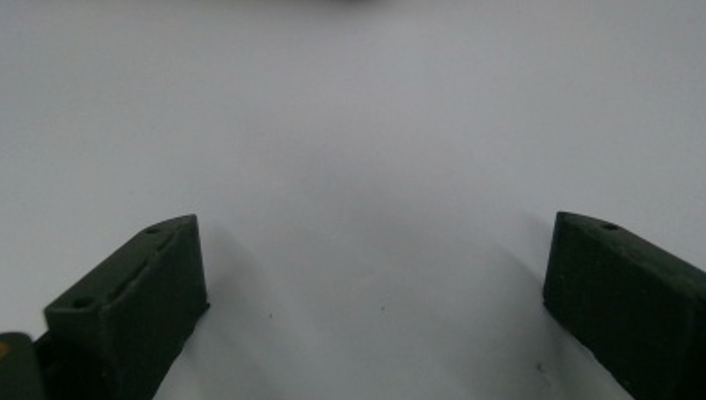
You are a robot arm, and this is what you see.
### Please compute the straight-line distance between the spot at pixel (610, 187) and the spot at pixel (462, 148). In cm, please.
5.2 centimetres or so.

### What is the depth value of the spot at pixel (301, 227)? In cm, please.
The spot at pixel (301, 227) sits about 12.9 centimetres away.

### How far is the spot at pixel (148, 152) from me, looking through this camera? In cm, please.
The depth is 14.1 centimetres.

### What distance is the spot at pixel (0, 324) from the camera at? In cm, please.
The depth is 11.3 centimetres.

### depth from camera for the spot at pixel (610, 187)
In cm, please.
It's about 14.0 centimetres away.

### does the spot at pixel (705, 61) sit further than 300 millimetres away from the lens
no

